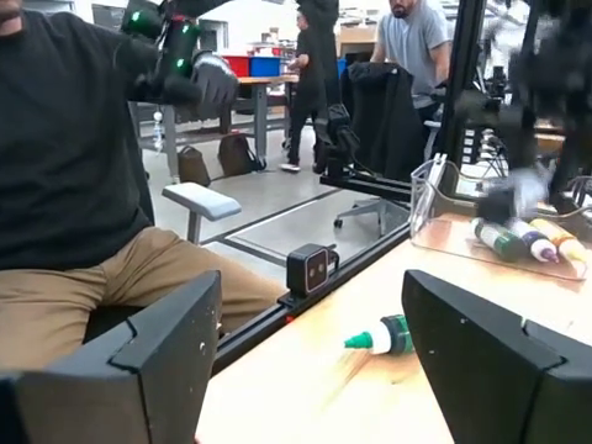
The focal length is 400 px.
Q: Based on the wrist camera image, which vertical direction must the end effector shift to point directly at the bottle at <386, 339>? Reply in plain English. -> That's a move down.
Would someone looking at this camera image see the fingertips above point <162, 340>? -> Yes.
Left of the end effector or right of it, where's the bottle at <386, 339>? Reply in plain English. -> Right, as far as I can tell.
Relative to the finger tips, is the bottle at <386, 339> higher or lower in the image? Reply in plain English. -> In the image, the bottle at <386, 339> appears lower than the finger tips.
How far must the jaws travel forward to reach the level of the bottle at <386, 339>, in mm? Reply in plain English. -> The bottle at <386, 339>: 195 millimeters.
